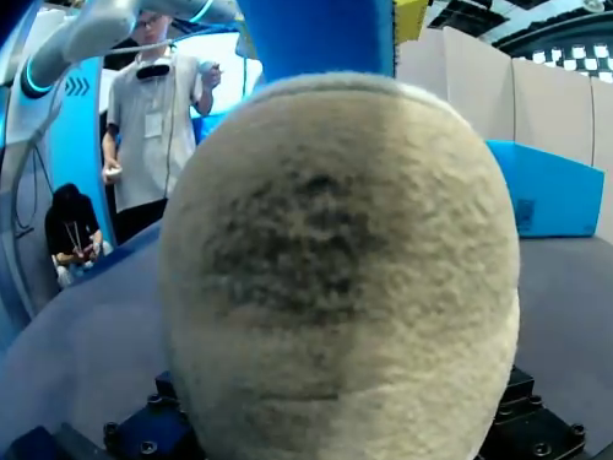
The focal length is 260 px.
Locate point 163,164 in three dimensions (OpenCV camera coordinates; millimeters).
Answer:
(-562, -263, 879)

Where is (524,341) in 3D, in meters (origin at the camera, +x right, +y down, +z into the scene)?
(0.145, 0.073, 0.116)

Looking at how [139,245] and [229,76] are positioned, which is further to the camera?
[229,76]

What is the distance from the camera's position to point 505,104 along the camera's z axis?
4.770 feet

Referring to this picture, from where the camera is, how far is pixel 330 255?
0.040 m

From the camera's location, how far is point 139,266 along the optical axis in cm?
29.5

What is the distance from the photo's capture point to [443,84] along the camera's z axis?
142.8 centimetres

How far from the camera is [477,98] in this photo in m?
1.429

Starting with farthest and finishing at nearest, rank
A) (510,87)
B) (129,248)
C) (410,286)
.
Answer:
(510,87)
(129,248)
(410,286)

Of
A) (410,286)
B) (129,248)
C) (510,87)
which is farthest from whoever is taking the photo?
(510,87)

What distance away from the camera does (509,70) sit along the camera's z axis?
4.461 feet

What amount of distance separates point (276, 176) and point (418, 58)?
2008 millimetres

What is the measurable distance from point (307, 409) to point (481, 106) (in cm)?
213.8

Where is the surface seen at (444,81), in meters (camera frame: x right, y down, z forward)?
(0.907, -1.089, 1.418)

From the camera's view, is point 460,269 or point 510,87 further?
point 510,87

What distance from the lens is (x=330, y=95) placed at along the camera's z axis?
0.141 ft

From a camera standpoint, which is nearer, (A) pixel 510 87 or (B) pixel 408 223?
(B) pixel 408 223

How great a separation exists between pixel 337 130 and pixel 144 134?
3.408 feet

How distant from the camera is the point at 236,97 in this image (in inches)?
64.22

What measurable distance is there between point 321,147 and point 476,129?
204.0cm

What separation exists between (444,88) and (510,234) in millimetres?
1934

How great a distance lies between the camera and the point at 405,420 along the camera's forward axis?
34 mm
